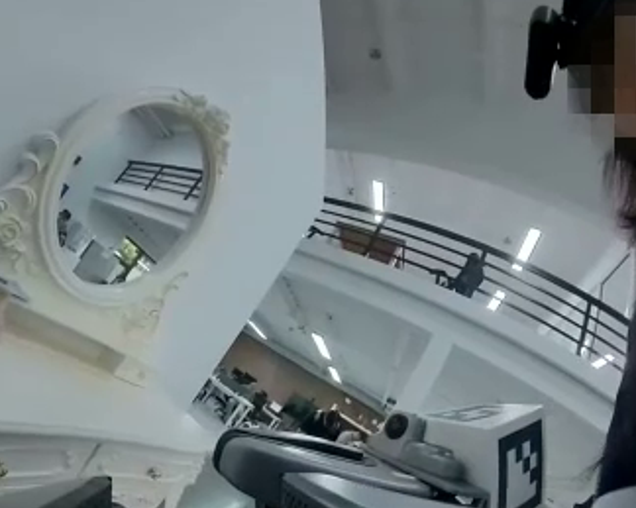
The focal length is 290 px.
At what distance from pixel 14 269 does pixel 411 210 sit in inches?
222.33

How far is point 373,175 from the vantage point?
5.50m

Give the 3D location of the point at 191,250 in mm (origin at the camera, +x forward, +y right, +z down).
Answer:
(929, -409, -26)

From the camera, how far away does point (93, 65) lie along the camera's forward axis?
53.6cm

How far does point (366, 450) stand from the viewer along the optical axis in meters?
0.18

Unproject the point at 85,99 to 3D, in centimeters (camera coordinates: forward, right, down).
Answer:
(53.0, -48.4, -39.7)

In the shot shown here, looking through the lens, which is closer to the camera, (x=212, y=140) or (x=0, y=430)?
(x=0, y=430)

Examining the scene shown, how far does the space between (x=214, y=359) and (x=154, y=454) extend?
809mm

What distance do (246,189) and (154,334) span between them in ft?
2.09

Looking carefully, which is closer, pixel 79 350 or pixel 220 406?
pixel 79 350

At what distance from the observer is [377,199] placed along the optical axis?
5.73m

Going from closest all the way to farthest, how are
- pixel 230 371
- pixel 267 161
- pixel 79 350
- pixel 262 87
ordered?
pixel 79 350
pixel 262 87
pixel 267 161
pixel 230 371

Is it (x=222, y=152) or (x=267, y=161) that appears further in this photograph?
(x=267, y=161)

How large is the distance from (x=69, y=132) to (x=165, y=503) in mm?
1015

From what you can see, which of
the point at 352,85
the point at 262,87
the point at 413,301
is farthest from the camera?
the point at 352,85

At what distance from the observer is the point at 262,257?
1.37 meters

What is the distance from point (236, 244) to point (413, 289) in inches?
98.92

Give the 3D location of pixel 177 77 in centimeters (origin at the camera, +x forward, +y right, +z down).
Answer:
(73.1, -33.9, -50.8)

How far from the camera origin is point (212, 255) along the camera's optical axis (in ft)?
3.42

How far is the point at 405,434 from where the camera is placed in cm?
17.1

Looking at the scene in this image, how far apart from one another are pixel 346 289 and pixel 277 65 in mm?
2642

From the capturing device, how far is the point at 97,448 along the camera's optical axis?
353mm

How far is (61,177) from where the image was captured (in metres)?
0.50
